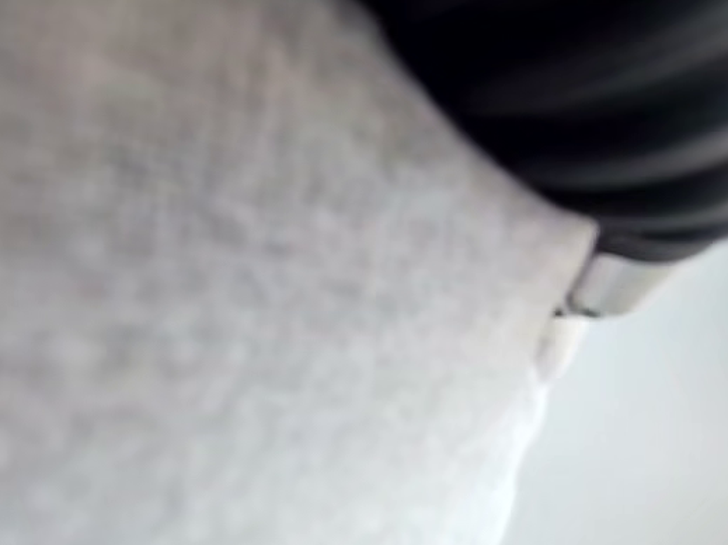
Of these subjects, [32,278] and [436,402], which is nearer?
[32,278]

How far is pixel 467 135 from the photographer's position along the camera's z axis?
59 millimetres

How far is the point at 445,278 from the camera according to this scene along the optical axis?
0.221 ft

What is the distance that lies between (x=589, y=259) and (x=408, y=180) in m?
0.039

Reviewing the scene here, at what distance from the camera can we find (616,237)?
6.6 cm

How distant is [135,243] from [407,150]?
1.46 inches

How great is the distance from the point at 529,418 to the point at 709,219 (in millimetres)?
50

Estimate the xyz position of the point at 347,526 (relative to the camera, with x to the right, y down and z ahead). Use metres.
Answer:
(-0.003, 0.043, 0.068)

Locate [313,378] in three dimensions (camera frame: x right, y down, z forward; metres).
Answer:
(-0.008, 0.016, 0.063)

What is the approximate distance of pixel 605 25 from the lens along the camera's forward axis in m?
0.041

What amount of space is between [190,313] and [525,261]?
53mm

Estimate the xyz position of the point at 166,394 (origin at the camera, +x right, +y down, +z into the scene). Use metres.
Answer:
(-0.026, 0.016, 0.056)

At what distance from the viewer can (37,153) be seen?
0.161ft

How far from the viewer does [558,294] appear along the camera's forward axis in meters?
0.075

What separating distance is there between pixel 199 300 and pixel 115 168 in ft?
0.059

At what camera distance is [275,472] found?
0.201 ft

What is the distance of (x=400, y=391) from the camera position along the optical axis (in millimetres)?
69

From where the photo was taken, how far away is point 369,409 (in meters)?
0.067
